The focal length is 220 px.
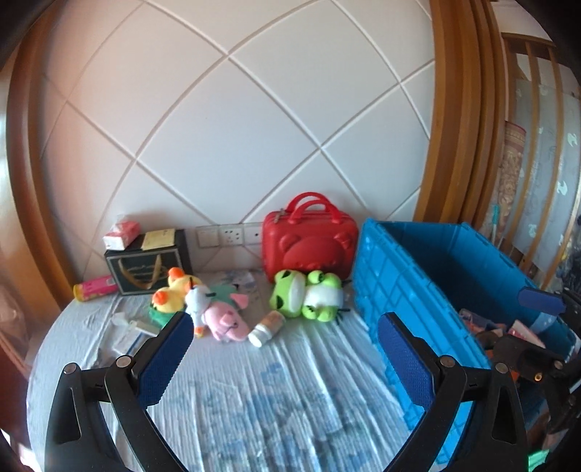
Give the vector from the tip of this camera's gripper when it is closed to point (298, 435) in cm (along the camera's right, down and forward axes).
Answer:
(2.3, 35.7, 21.7)

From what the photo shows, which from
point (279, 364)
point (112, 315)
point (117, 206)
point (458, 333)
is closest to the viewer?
point (458, 333)

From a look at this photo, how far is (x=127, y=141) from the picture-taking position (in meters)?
0.508

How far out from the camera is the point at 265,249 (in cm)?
69.0

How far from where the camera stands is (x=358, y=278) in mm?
574

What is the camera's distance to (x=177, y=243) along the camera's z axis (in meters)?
0.618

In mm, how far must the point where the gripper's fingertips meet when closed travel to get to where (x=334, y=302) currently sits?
510

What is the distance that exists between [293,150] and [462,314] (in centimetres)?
66.7

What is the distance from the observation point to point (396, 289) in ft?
1.286

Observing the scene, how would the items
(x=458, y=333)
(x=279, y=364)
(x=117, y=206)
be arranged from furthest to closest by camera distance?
(x=117, y=206), (x=279, y=364), (x=458, y=333)

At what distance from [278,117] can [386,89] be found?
1.359ft

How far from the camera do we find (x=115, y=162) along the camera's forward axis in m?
0.528

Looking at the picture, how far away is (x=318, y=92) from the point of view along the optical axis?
571 mm

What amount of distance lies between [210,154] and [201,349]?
559mm

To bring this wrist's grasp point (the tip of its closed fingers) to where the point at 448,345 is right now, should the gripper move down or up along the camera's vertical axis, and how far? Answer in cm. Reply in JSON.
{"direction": "down", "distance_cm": 10.4}

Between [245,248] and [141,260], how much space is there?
371 mm

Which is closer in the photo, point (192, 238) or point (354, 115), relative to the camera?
point (354, 115)

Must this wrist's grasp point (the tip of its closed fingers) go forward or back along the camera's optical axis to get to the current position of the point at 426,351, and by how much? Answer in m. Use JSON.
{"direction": "back", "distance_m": 0.057}

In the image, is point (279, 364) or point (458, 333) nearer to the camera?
point (458, 333)

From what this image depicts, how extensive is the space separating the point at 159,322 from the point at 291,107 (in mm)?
737

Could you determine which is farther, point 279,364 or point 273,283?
point 273,283

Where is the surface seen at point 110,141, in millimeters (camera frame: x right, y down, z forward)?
(-564, -340, 488)

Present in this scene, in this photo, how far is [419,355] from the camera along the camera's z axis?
7.2cm

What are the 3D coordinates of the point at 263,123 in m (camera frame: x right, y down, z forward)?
(-0.073, -0.373, 0.595)

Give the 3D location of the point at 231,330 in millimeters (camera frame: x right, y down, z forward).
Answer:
(-140, 207, 524)

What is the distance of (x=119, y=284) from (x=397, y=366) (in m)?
0.818

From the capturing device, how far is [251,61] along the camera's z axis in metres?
0.480
